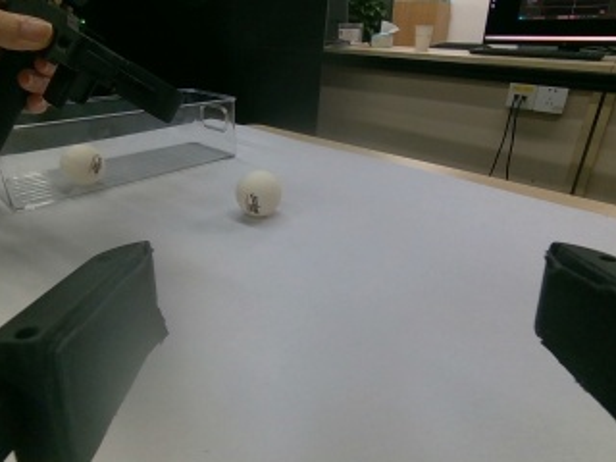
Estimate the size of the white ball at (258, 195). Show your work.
True span ≈ 3.7 cm
Edge pixels: (258, 172), (258, 216)
Apparent span = 216 - 172 = 44 px
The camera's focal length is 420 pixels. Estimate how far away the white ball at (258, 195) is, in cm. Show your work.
Depth = focal length * true span / apparent span = 420 * 3.7 / 44 = 35.3 cm
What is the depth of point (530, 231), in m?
0.35
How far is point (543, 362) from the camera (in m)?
0.21
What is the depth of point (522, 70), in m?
1.33
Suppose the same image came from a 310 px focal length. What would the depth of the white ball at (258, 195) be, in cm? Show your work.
Depth = focal length * true span / apparent span = 310 * 3.7 / 44 = 26.1 cm
